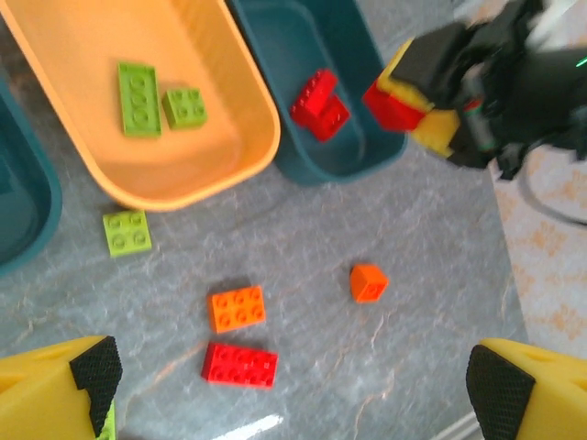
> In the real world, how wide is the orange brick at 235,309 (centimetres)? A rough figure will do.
Approx. 3 cm
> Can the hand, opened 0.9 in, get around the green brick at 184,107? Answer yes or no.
No
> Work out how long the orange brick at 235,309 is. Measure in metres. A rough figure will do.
Approx. 0.05 m
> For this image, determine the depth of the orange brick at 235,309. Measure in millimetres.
Approx. 323 mm
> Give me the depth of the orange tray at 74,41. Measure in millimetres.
Approx. 306 mm
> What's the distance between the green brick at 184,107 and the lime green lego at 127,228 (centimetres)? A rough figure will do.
Approx. 12 cm
